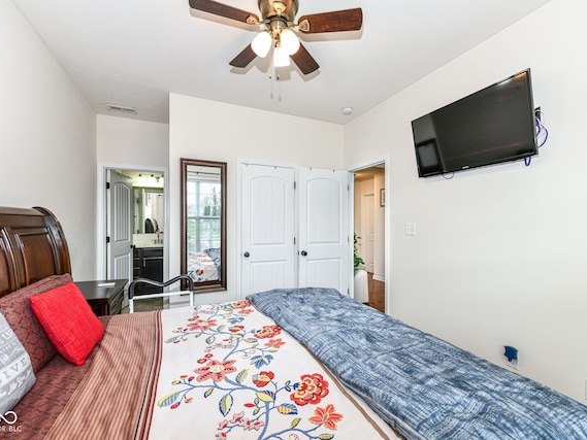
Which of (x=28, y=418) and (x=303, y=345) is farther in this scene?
(x=303, y=345)

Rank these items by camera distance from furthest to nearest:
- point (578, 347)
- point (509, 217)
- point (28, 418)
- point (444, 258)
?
point (444, 258)
point (509, 217)
point (578, 347)
point (28, 418)

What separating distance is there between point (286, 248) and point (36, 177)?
8.05 feet

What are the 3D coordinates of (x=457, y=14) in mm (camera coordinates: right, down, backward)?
(1143, -1426, -1874)

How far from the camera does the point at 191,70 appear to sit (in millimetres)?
2666

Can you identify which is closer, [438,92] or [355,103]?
[438,92]

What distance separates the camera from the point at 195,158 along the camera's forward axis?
3.26 m

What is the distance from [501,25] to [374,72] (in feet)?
3.26

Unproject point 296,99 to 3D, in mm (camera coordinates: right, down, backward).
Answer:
(45, -1411, -3233)

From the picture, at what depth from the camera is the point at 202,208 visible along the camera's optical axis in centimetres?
323

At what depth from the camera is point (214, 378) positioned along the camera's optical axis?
42.7 inches

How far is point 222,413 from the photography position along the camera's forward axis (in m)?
0.89

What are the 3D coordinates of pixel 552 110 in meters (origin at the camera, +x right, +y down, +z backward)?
(1.70, -0.72, -1.74)

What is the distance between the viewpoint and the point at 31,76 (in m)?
2.07

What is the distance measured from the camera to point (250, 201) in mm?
3455

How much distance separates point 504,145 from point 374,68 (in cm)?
133

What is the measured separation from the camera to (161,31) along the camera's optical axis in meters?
2.12

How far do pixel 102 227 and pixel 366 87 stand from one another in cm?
369

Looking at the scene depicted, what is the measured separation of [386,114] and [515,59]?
135cm

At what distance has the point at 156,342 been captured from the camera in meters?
1.41

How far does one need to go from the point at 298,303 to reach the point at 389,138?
2.24 meters

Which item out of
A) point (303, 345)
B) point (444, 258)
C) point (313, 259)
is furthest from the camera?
point (313, 259)
